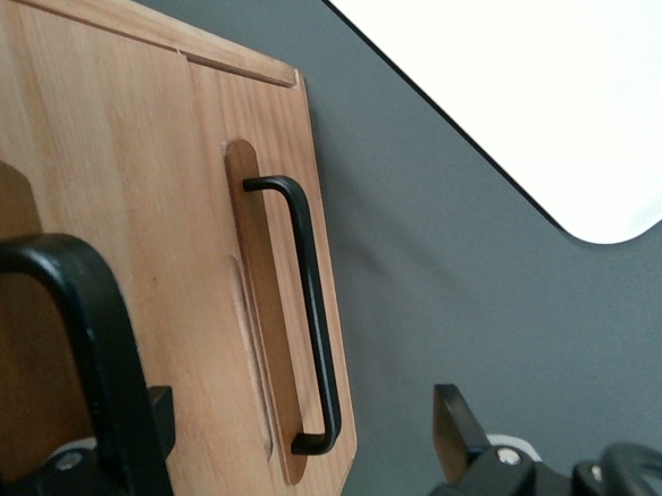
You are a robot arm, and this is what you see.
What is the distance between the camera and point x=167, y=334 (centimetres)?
17.2 cm

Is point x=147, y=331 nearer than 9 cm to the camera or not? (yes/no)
no

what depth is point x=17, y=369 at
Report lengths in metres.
0.109 m

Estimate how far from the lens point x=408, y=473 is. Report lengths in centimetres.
40.7 cm

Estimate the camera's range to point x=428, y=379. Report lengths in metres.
0.376 m

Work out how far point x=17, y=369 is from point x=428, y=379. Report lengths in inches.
12.7 in

